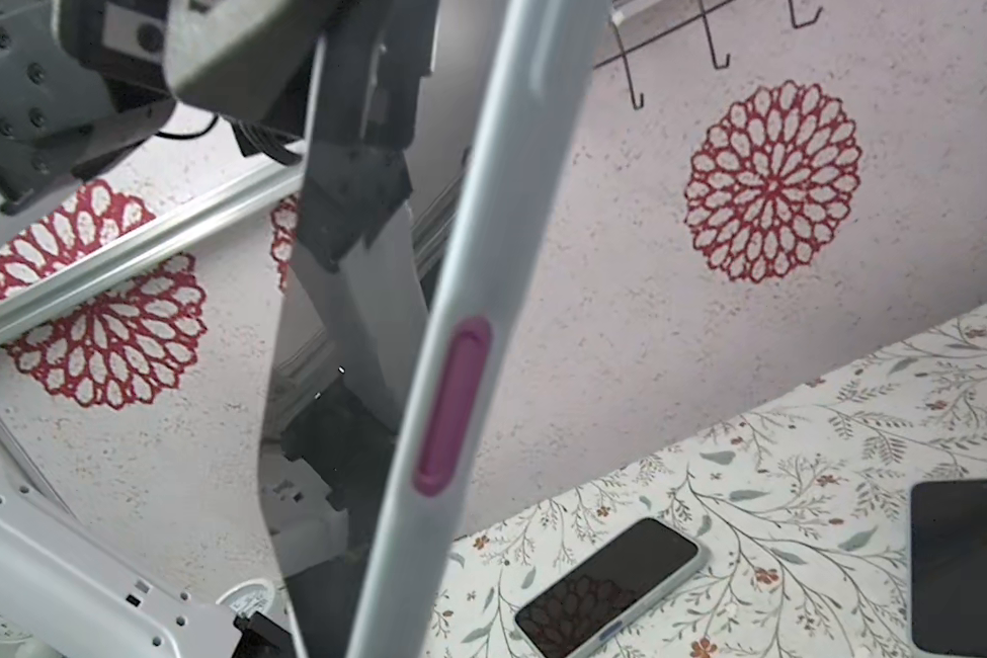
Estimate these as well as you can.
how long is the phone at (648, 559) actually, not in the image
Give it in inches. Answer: 5.8 in.
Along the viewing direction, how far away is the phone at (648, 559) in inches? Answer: 21.6 in.
